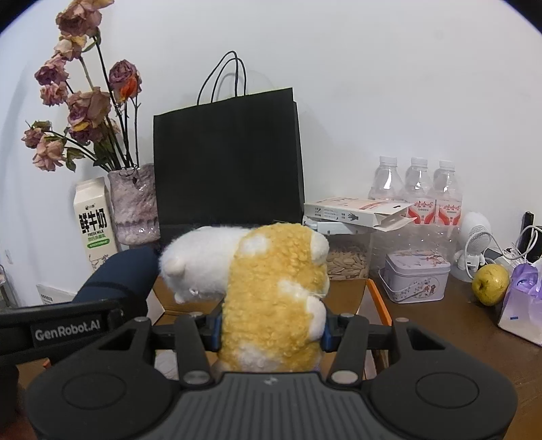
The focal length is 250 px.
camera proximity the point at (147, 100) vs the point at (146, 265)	The point at (146, 265)
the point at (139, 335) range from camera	0.072 m
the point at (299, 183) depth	0.355 m
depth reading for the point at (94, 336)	0.092 m
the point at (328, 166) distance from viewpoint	0.445 m
